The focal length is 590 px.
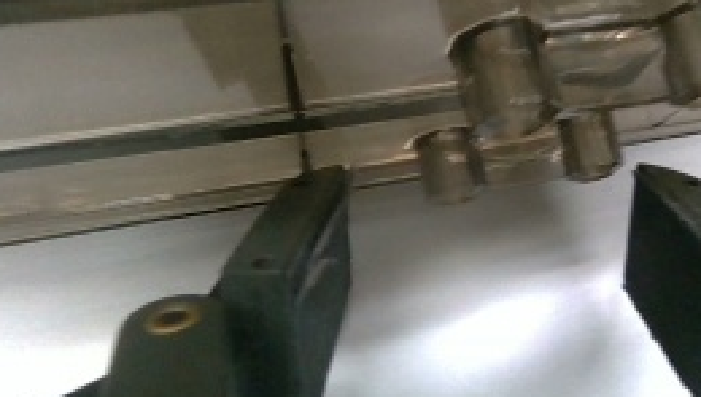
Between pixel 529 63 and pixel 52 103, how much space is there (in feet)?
0.170

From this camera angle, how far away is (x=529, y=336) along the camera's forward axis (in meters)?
0.109

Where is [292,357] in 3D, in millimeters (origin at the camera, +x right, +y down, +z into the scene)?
(-6, 18, 70)

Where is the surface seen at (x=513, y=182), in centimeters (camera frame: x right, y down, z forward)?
(3.3, -0.3, 11.5)

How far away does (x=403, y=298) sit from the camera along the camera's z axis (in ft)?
0.362

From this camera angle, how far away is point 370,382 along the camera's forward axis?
107mm

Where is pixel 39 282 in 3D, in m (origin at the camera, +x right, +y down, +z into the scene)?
(-0.053, 0.014, 0.110)

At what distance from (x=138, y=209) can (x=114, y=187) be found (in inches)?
1.02

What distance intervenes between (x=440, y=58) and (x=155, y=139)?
39 millimetres

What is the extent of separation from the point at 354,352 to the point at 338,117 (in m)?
0.047

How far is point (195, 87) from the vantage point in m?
0.069

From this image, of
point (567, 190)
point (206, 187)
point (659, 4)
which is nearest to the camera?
point (659, 4)

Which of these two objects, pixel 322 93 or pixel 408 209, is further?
pixel 408 209

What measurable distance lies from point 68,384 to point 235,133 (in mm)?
56

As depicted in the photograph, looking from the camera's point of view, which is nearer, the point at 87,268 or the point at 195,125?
the point at 195,125

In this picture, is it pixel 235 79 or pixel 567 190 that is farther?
pixel 567 190

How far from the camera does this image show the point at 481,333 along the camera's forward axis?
109mm

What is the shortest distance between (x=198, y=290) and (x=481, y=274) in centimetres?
5.2

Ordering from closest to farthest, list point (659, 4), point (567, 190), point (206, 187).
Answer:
point (659, 4) → point (206, 187) → point (567, 190)

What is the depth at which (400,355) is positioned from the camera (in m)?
0.108

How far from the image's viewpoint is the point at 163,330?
0.218ft

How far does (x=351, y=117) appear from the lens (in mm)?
83

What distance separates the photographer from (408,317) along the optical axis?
4.32 inches
